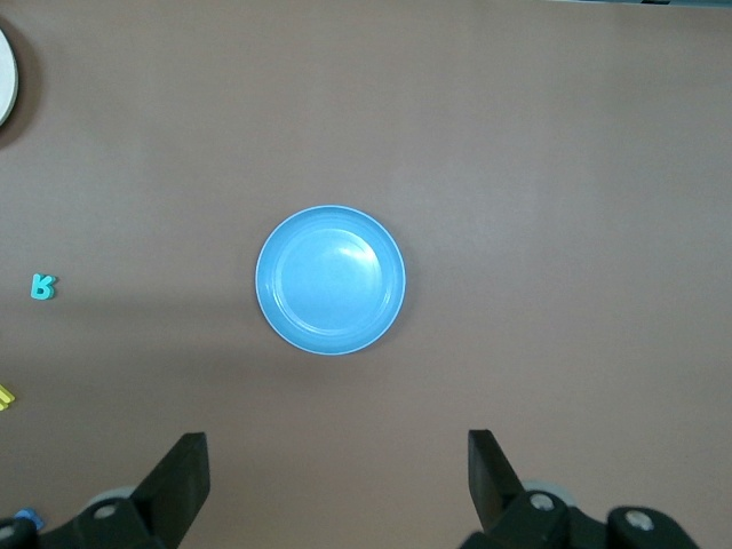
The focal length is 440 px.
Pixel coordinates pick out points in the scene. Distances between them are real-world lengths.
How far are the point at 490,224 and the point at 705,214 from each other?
0.29 m

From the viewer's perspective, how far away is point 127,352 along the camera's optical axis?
24.15 inches

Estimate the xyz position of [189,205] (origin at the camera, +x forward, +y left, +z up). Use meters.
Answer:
(0.603, 0.245, 0.097)

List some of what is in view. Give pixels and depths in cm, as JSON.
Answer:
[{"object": "blue plate", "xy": [329, 280], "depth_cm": 60.0}]

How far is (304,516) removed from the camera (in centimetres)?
62.0

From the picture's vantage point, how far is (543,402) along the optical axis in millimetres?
608

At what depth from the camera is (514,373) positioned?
606mm

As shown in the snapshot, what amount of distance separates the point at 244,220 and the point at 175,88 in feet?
0.66

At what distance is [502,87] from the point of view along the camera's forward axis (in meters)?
0.59

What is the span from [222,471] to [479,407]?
0.37 meters

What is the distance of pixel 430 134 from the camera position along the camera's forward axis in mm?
594

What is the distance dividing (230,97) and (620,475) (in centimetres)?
74.7

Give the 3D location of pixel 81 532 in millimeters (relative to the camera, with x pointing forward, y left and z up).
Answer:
(96, 63, -56)

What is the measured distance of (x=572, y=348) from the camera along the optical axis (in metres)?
0.60

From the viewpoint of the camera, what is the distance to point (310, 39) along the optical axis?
0.59 m
